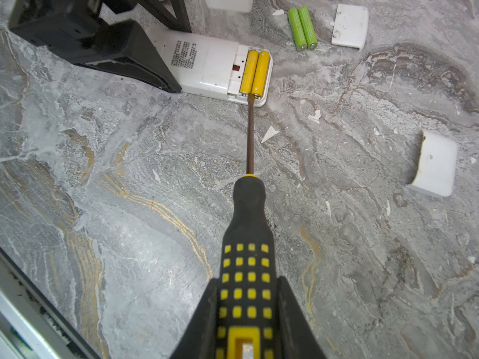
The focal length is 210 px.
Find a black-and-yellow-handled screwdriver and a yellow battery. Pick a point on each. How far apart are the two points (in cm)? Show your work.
Black-and-yellow-handled screwdriver: at (248, 320), depth ≈ 6.7 cm
Yellow battery: at (252, 54), depth ≈ 19.1 cm
Gap in the image plane ≈ 14.8 cm
Depth gap = 19.1 − 6.7 = 12.4 cm
Straight-line distance = √(gap in the image plane² + depth gap²) = √(14.8² + 12.4²) = 19.3 cm
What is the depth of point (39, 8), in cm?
10.9
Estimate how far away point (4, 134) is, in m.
0.192
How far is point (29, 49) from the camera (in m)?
0.210
